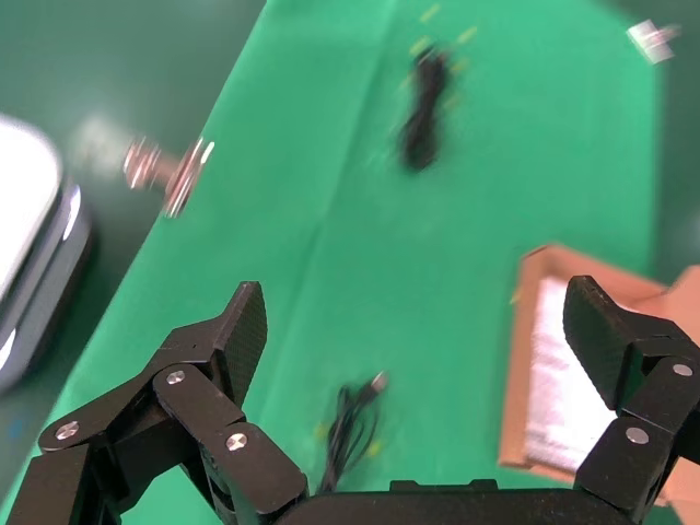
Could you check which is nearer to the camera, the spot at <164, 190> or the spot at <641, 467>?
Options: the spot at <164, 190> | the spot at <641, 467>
the spot at <641, 467>
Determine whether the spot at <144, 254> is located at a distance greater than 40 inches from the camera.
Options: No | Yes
No
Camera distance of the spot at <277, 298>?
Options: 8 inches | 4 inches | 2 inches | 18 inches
18 inches
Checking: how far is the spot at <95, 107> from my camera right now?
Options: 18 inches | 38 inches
18 inches
